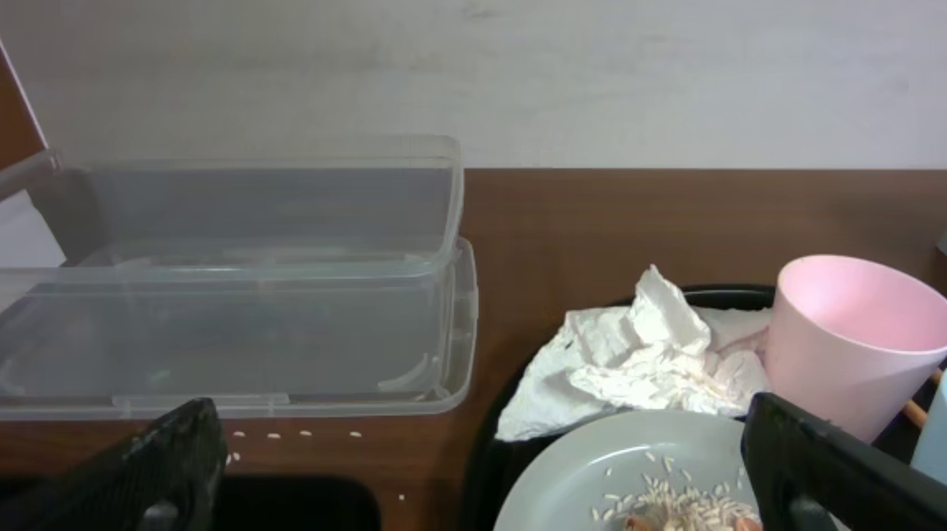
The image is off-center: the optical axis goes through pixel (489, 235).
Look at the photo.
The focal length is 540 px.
In centimetres, what are the coordinates of the pink cup in a camera-aligned frame (x forward, y right, z up) whose origin is the gripper's fingertip point?
(17.6, 21.1, -1.6)

